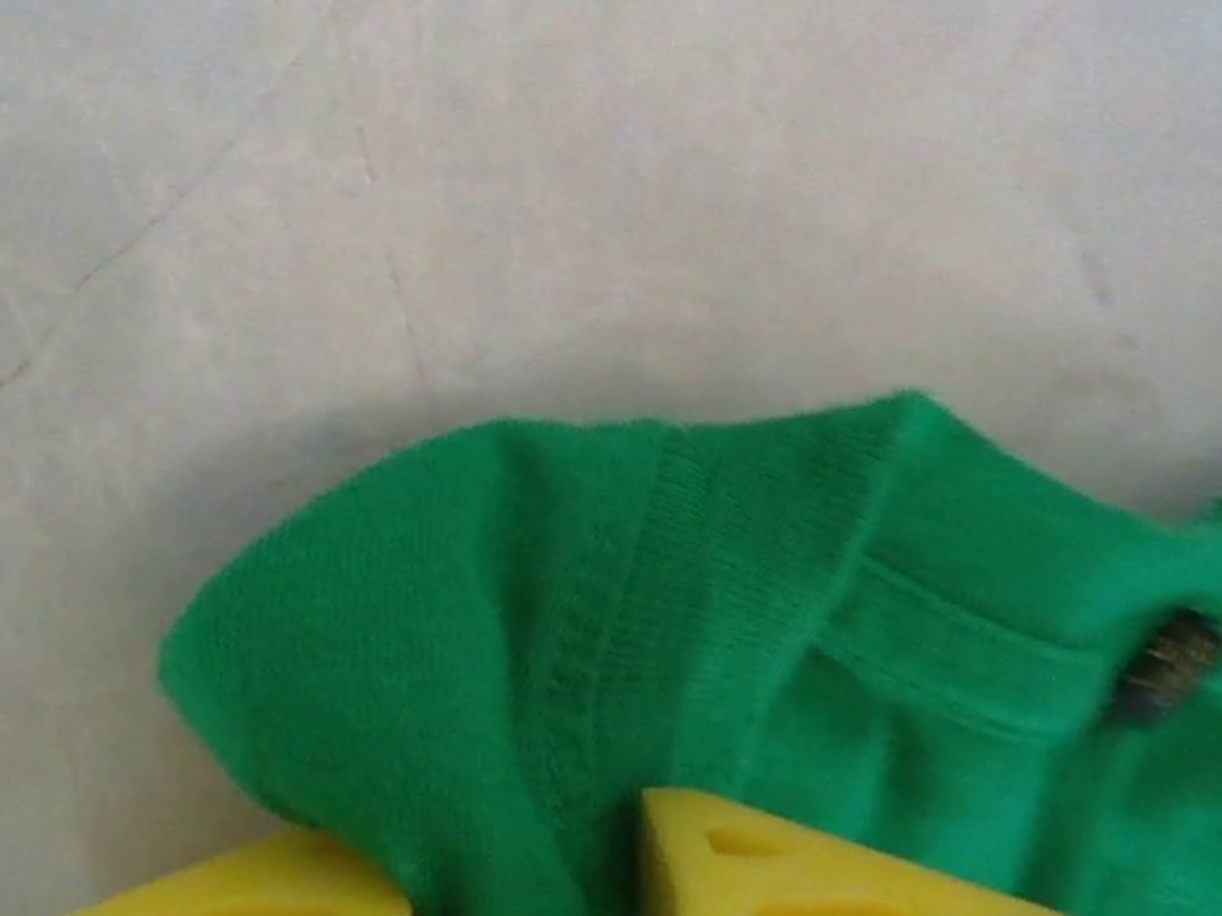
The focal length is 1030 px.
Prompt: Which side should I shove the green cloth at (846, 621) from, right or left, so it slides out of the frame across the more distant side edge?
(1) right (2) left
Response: 1

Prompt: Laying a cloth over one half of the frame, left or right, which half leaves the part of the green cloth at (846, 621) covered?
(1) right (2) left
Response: 1

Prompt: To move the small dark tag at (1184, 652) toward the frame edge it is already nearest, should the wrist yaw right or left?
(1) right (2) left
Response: 2

